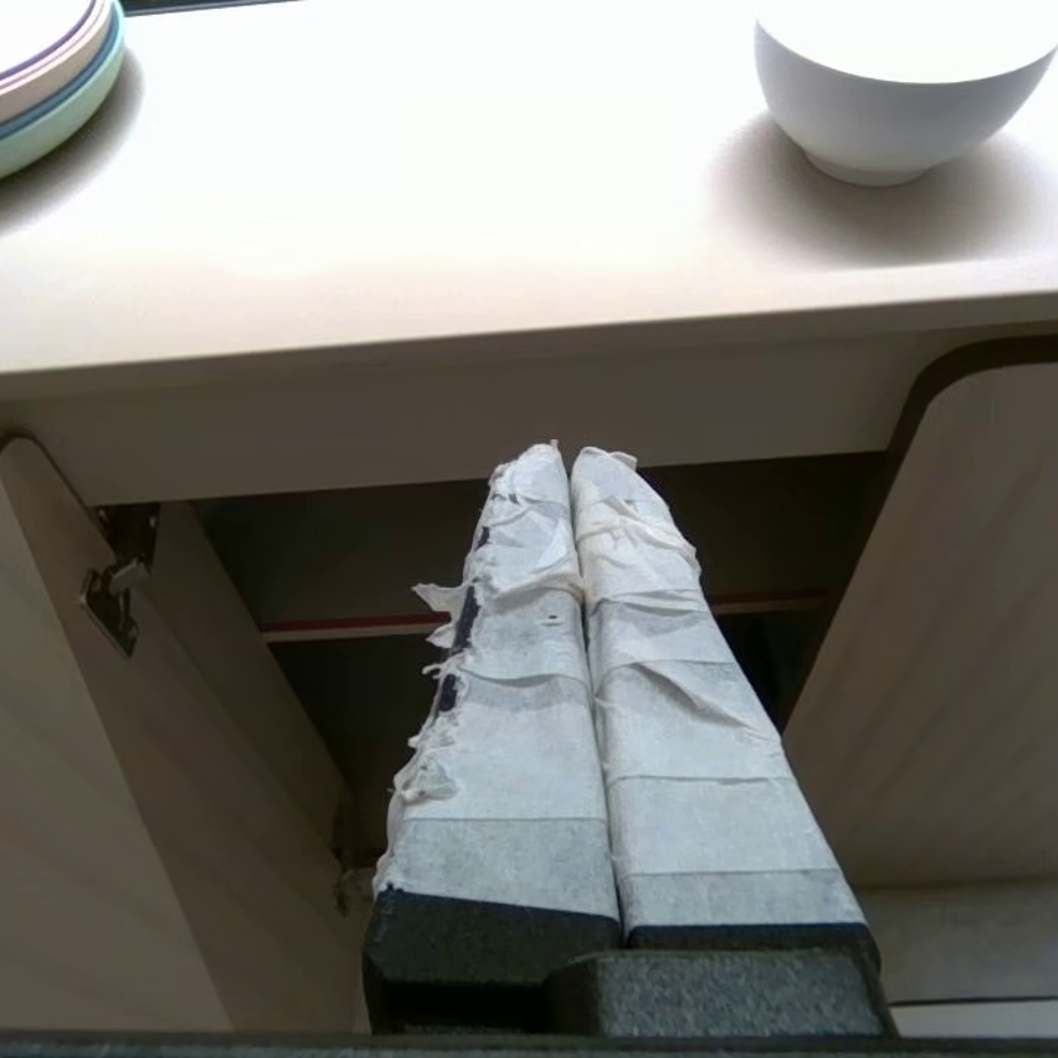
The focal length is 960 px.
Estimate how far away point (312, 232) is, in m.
0.410
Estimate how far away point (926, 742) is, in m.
0.733
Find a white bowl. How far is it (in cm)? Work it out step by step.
Location: (894, 119)
Endpoints: (764, 93), (1030, 93)
Apparent size = 1030 - 764 = 266 px
True size ≈ 9.3 cm
Distance = focal length * true size / apparent size = 960 * 9.3 / 266 = 33.6 cm
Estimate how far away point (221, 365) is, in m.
0.374
